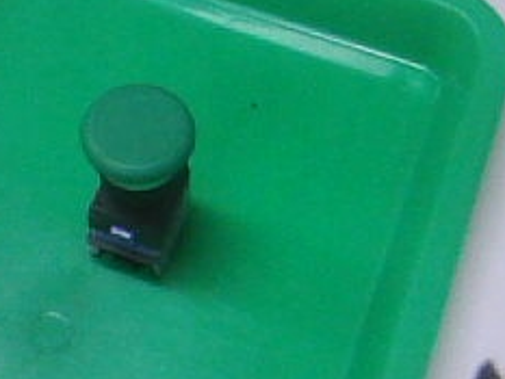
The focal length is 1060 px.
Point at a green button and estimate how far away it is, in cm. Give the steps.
Location: (137, 128)
Edges: (83, 137), (193, 137)
Apparent size = 193 − 83 = 110 px
Actual size ≈ 3.6 cm
Distance from the camera = focal length × actual size / apparent size = 1060 × 3.6 / 110 = 34.7 cm
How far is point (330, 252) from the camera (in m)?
0.409
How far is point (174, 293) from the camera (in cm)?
40.0
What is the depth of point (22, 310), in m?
0.395
